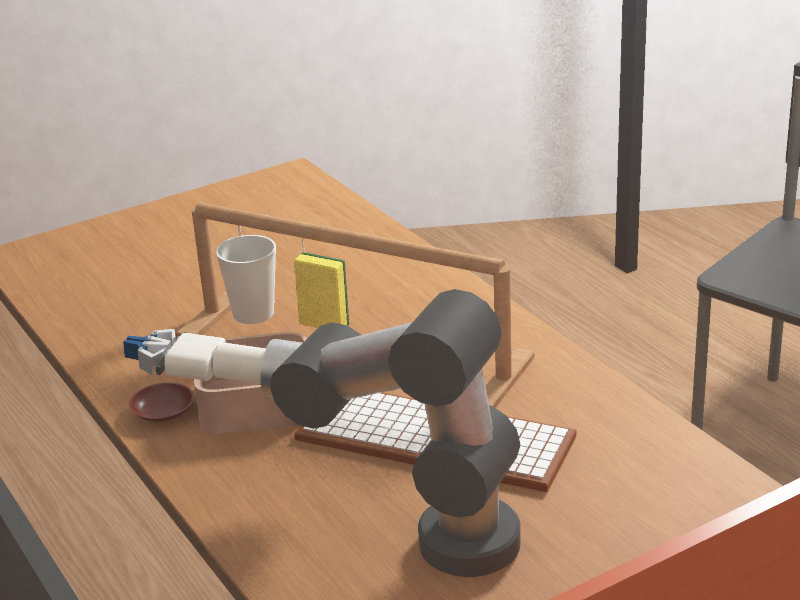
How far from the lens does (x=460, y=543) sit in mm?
1681

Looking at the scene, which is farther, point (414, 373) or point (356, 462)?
point (356, 462)

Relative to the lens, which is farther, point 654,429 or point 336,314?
point 336,314

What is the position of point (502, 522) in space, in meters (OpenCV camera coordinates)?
(0.123, 0.267, 1.711)

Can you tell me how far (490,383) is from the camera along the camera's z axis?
2.017 m

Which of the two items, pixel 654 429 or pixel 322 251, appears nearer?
pixel 654 429

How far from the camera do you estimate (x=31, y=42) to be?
13.507 feet

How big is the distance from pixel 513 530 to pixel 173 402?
1.904 ft

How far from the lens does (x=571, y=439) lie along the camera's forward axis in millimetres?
1890

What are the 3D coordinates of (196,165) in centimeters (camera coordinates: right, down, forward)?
(-62.0, -41.0, 434.2)

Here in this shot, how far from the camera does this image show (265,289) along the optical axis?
210.4cm

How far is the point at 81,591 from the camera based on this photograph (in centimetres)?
307.6

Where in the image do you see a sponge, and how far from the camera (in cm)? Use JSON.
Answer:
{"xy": [321, 290], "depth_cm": 208.0}

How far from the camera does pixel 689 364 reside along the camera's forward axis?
12.261 feet

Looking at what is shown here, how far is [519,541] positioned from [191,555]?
63.07 inches

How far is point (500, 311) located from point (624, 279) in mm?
2242

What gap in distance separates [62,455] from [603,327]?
58.37 inches

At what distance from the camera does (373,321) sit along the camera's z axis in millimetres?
2207
